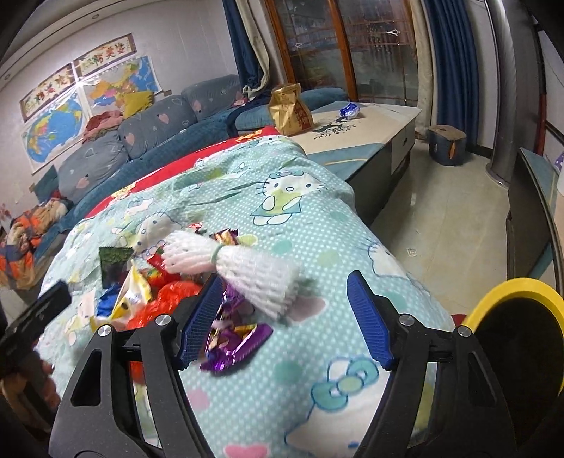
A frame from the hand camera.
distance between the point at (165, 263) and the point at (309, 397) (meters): 0.176
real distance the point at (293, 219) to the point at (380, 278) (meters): 0.123
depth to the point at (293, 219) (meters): 0.255
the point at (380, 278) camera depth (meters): 0.172
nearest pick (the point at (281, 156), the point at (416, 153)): point at (281, 156)
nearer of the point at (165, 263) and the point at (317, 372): point at (317, 372)
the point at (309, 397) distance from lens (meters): 0.110
